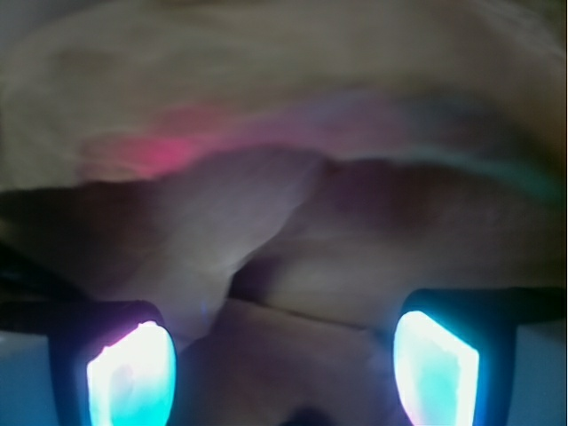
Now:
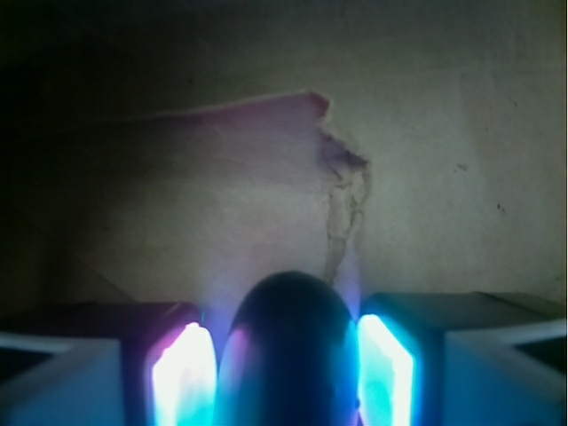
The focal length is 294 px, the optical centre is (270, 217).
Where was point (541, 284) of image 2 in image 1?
out of view
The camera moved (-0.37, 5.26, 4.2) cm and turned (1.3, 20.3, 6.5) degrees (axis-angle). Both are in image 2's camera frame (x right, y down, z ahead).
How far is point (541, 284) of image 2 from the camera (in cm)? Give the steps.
Match in image 1: out of view, so can't triangulate
Depth ≈ 6.5 cm
